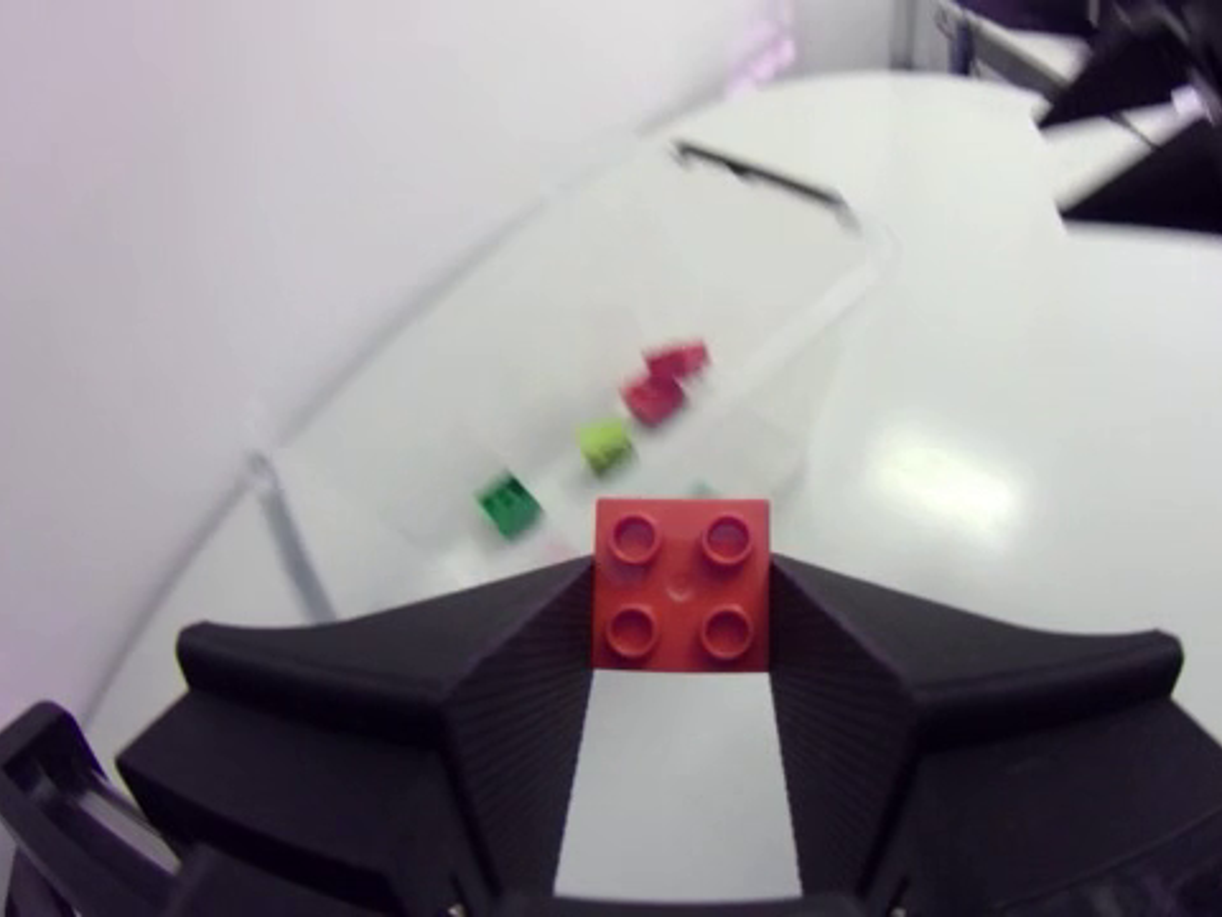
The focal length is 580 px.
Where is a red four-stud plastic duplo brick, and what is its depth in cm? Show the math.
Pixel: (683, 584)
Edges: (679, 500), (679, 671)
Size in pixels = 671 - 500 = 171 px
True size ~ 3.1 cm
Depth = focal length * true size / size in pixels = 580 * 3.1 / 171 = 10.5 cm
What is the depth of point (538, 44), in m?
0.507
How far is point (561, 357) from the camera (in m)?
0.344
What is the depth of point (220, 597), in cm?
36.3
